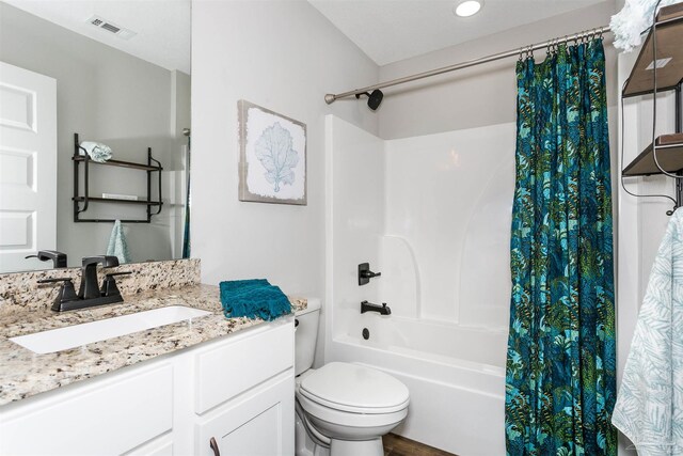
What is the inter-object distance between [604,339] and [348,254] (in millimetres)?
1452

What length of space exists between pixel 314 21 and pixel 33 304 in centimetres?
204

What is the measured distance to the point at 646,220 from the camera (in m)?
1.47

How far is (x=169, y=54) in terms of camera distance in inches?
53.8

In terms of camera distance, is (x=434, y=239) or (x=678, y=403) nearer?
(x=678, y=403)

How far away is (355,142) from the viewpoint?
98.8 inches

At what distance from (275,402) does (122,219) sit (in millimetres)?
824

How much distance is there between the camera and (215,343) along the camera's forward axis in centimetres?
92

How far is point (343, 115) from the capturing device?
8.09 feet

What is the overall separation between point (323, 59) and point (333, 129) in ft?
1.51

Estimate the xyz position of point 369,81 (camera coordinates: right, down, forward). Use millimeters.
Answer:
(231, -1193, 2828)

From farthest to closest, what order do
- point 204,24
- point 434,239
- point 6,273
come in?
point 434,239, point 204,24, point 6,273

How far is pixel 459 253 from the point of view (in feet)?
8.43

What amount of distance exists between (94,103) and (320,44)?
1.48 m

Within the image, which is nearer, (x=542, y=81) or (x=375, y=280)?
(x=542, y=81)

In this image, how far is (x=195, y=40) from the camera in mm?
1439

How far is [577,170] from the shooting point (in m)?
1.67

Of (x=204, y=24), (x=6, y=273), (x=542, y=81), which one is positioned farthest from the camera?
(x=542, y=81)

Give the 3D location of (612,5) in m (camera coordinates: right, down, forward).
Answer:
(1.65, -1.35, 2.11)

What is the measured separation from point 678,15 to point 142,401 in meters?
1.66

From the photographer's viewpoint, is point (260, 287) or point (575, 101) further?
point (575, 101)

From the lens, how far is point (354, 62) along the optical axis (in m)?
2.61

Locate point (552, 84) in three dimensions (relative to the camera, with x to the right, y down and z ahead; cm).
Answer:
(108, -73, 177)
